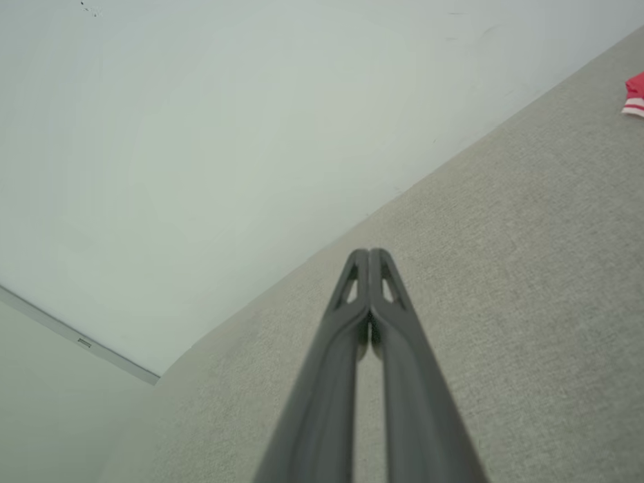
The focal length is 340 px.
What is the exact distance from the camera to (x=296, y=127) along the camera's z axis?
23.98 inches

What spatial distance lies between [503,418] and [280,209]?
1.946 ft

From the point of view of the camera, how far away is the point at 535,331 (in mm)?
180

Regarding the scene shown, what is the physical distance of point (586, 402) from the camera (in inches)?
5.60

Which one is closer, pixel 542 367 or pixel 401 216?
pixel 542 367

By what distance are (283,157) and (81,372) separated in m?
0.91

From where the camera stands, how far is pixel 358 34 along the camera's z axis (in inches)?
20.13

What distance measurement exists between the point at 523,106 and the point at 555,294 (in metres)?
0.47

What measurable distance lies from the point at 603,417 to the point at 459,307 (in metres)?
0.11

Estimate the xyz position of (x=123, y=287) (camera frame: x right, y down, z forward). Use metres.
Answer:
(-0.506, 0.115, 0.925)

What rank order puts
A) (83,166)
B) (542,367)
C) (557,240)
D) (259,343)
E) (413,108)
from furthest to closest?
(83,166)
(413,108)
(259,343)
(557,240)
(542,367)

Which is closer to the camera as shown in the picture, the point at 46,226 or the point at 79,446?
the point at 46,226

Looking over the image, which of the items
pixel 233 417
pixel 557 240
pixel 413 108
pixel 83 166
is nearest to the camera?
pixel 557 240

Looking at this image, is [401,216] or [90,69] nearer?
[401,216]

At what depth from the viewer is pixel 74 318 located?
104.2 centimetres

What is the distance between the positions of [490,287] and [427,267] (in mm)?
70

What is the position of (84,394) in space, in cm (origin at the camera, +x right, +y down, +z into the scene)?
(-69.4, 45.0, 105.8)

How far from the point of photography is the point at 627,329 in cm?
14.7

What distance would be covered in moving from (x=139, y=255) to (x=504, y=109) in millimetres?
841

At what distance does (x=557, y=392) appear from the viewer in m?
0.15

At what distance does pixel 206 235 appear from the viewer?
780 millimetres

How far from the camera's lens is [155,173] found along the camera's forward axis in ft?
2.35

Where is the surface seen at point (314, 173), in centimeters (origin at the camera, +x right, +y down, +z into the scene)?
(-1.5, -13.2, 65.1)
